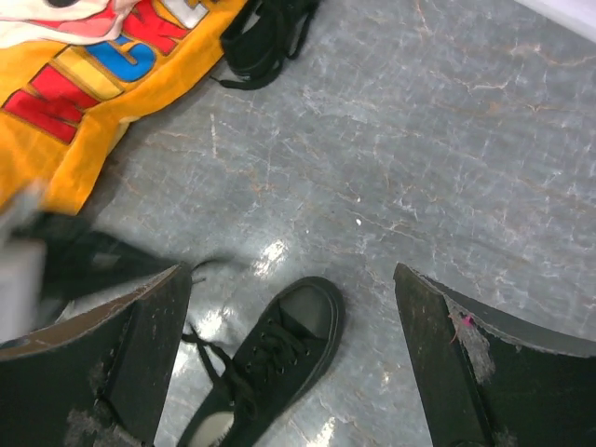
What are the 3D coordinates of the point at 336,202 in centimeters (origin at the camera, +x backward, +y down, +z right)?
(-44.3, -2.6, 4.9)

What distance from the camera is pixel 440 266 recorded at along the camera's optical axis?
1.323ft

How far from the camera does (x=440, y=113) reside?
0.445 meters

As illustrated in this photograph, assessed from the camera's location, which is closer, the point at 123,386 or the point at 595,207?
the point at 123,386

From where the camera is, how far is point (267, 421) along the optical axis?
1.207 feet

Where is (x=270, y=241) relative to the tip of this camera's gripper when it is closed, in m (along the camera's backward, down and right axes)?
(-0.298, 0.001, -0.030)

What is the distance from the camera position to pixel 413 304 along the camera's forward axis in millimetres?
128

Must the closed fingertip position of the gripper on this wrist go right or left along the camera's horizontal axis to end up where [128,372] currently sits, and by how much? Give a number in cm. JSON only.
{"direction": "left", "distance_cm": 4.2}

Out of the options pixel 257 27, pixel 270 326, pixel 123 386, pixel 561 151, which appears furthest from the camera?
pixel 257 27

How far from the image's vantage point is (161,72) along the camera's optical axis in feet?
1.505

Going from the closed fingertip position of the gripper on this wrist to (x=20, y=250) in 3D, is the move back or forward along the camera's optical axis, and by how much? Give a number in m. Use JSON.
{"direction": "forward", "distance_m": 0.040}

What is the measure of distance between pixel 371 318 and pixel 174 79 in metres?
0.387

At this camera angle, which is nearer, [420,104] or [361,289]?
[361,289]

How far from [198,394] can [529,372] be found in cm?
42.3

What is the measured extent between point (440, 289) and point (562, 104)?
1.426 feet

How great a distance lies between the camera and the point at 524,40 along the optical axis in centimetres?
44.7

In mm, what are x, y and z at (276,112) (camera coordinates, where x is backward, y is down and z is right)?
(-489, -150, -27)

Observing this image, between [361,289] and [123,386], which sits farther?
[361,289]

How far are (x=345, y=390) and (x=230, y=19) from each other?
495mm

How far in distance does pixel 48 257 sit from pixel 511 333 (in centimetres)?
22.1

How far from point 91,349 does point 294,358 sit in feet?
1.024

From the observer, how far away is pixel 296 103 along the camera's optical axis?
0.486 m

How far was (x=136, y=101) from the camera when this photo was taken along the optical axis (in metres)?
0.466

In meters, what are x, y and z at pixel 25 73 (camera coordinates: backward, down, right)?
(-0.397, -0.166, -0.298)

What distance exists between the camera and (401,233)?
0.420 metres

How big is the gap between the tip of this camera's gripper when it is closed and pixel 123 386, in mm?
74

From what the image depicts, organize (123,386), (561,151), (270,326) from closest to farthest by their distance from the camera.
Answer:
(123,386)
(270,326)
(561,151)
